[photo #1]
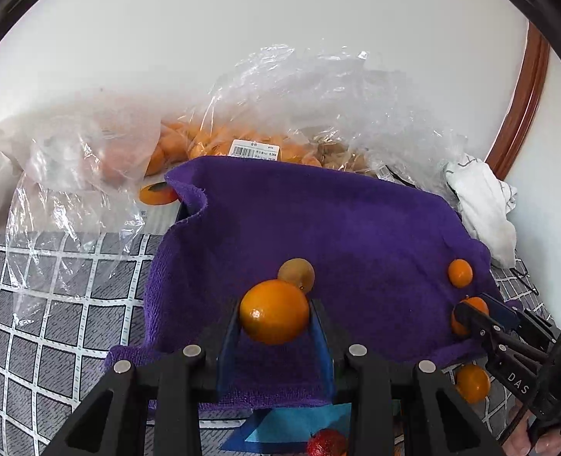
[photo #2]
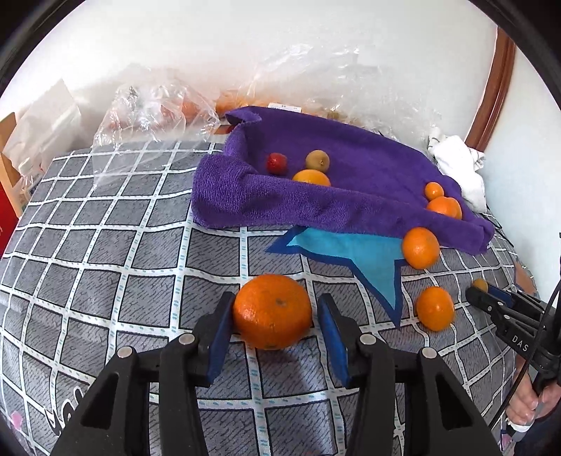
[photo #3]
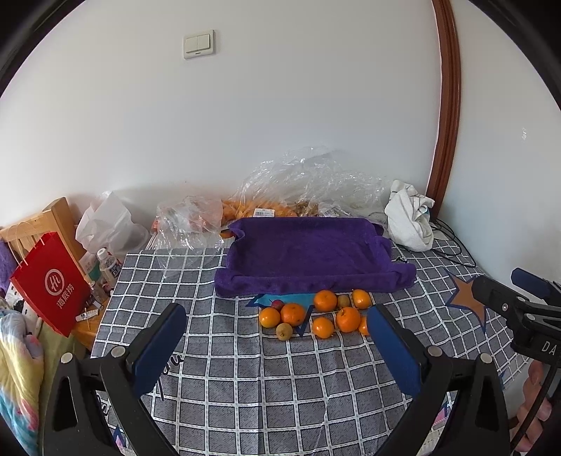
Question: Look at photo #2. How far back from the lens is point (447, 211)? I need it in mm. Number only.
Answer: 188

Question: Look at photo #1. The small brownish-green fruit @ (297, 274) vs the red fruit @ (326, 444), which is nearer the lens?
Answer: red fruit

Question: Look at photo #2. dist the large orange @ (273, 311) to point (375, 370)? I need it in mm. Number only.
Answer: 53

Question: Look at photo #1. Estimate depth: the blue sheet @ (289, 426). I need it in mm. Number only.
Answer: 103

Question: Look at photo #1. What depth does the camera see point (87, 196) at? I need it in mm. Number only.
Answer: 159

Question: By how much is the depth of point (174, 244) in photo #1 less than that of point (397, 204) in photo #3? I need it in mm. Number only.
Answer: 379

